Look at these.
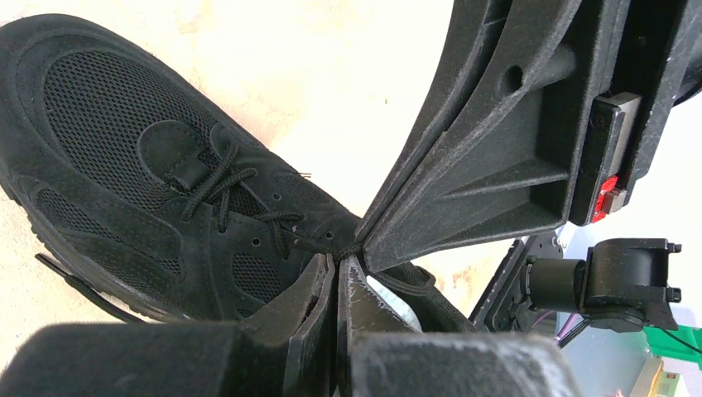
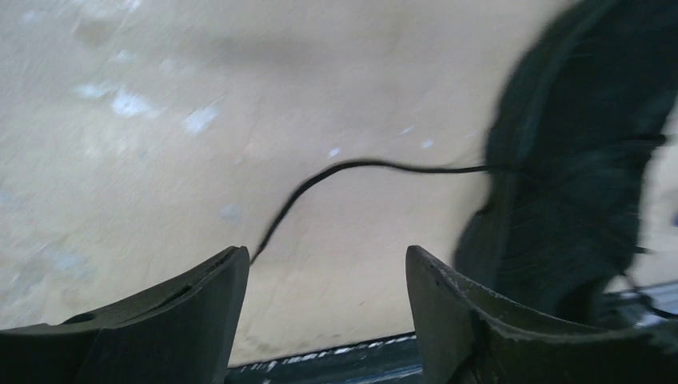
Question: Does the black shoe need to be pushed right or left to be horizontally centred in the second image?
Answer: Left.

